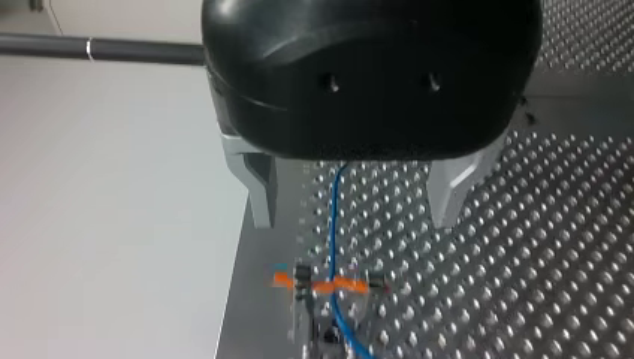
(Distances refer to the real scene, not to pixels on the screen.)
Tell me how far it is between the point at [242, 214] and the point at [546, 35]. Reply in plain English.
The distance is about 495 millimeters.
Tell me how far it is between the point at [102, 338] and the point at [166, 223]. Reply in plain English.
The distance is about 106 millimeters.
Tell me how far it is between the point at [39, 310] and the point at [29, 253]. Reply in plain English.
The distance is about 59 millimeters.
